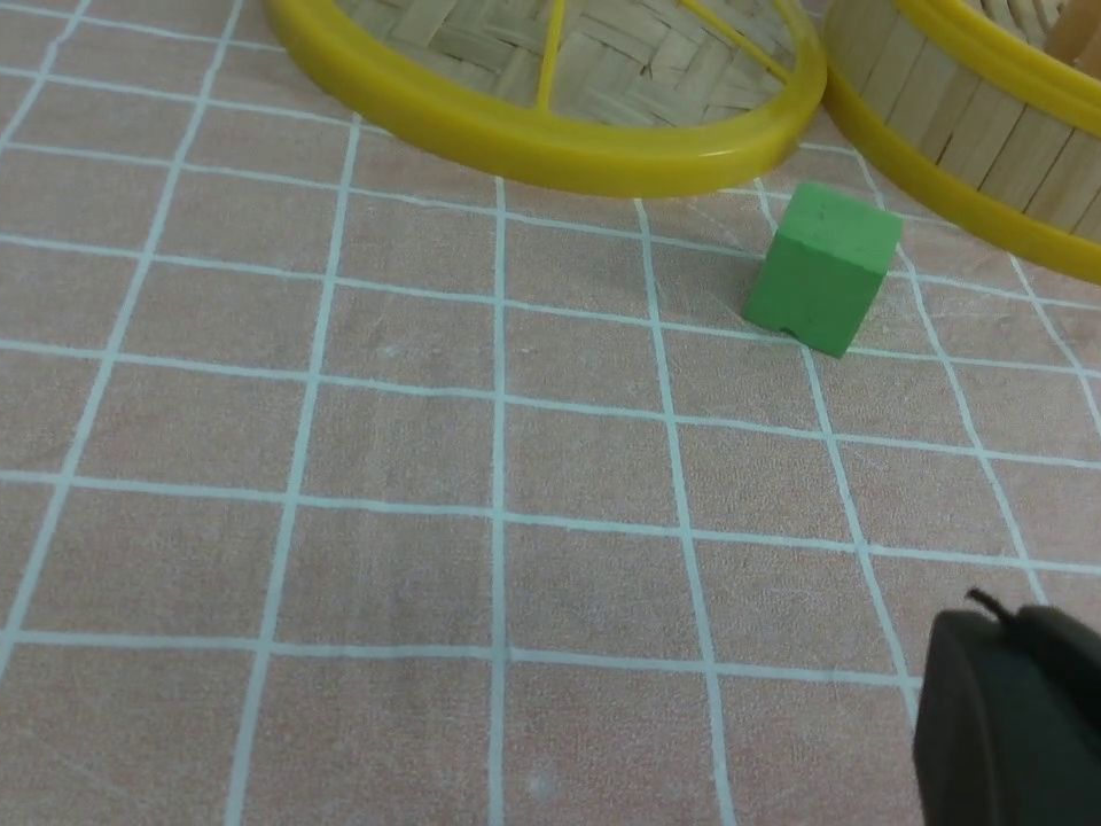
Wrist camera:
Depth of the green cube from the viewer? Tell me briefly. I'd estimate 30 centimetres.
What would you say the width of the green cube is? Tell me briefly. Best guess: 3 centimetres.
